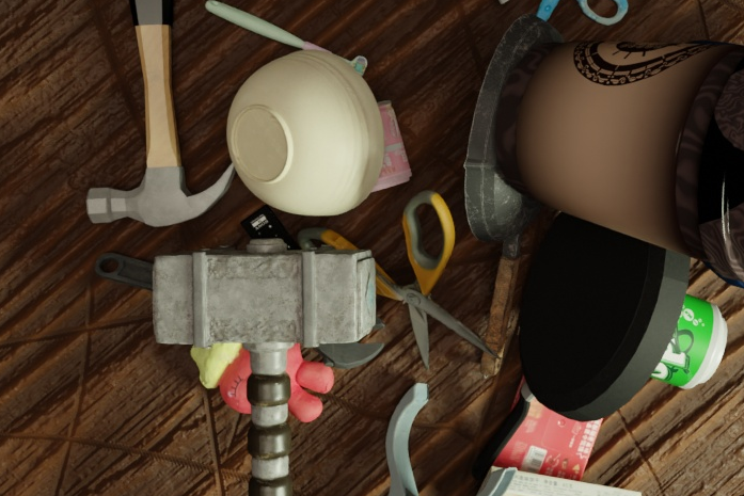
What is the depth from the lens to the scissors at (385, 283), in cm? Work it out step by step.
Opposite edges: (437, 193), (493, 360)
Real span parallel to the image plane: about 16.0 cm
Span in the image = sqrt((493 - 437)^2 + (360 - 193)^2) = 176 px
Focal length: about 980 px
Depth = focal length * real span / span in the image = 980 * 16.0 / 176 = 89.1 cm
